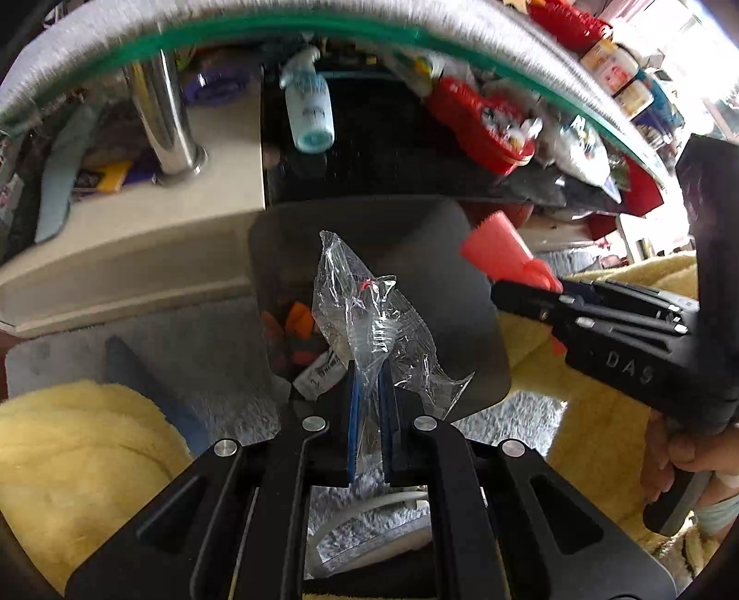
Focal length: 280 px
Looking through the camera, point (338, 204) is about 217 mm away.
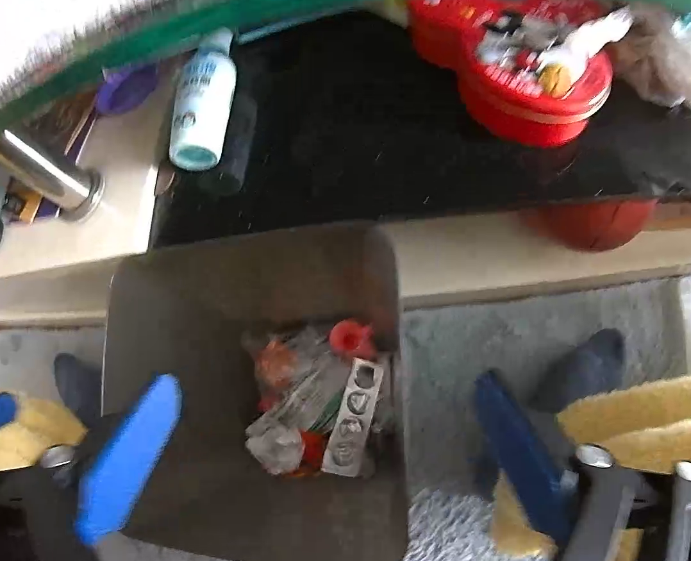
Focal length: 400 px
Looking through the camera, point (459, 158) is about 234 mm away.
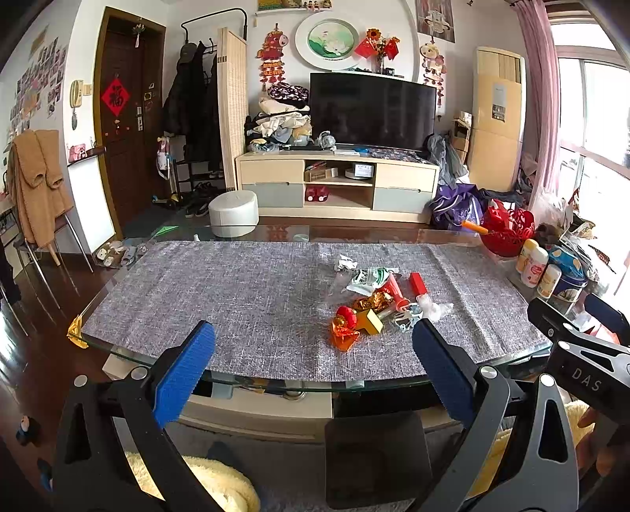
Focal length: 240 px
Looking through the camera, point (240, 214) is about 1357 mm away.
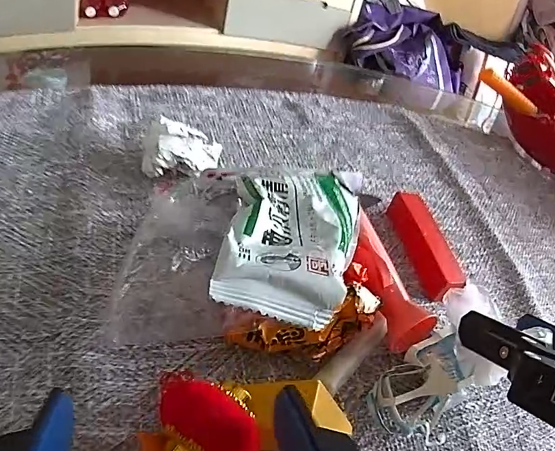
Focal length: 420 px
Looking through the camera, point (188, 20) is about 1395 mm away.
